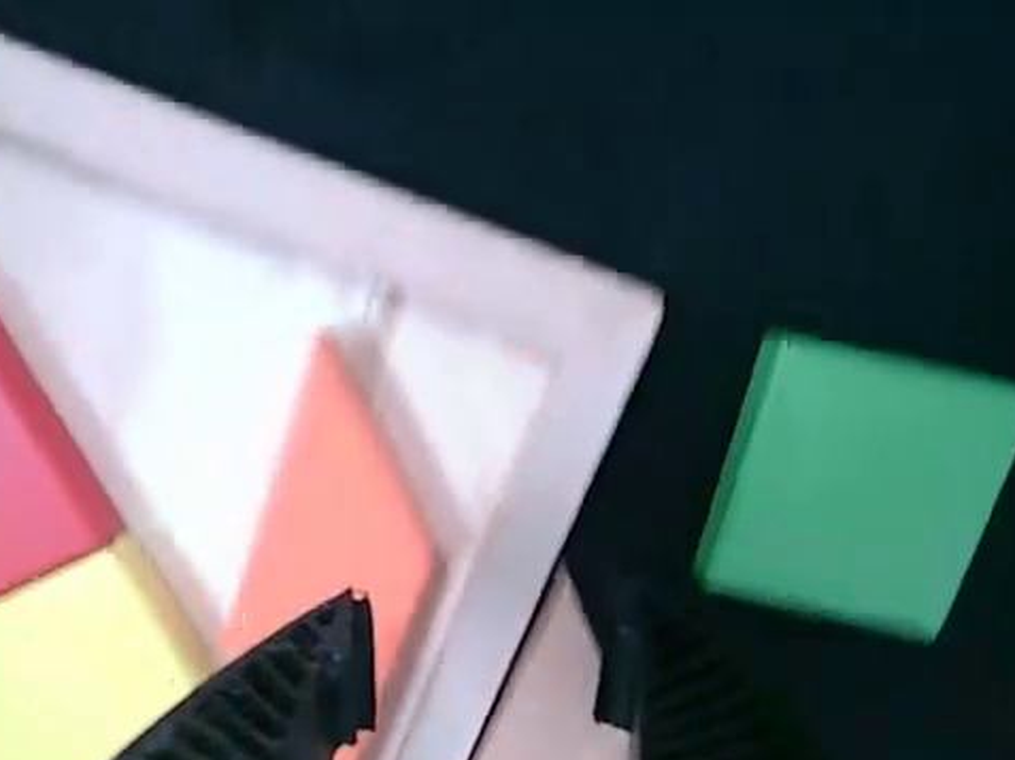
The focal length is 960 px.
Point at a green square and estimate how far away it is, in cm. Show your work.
Position in the image: (862, 480)
Opposite edges: (830, 619), (898, 357)
Span in the image = sqrt((898 - 830)^2 + (619 - 357)^2) = 271 px
Real span: about 3.8 cm
Depth = focal length * real span / span in the image = 960 * 3.8 / 271 = 13.5 cm
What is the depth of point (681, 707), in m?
0.104
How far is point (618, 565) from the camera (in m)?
0.150
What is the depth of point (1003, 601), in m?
0.151
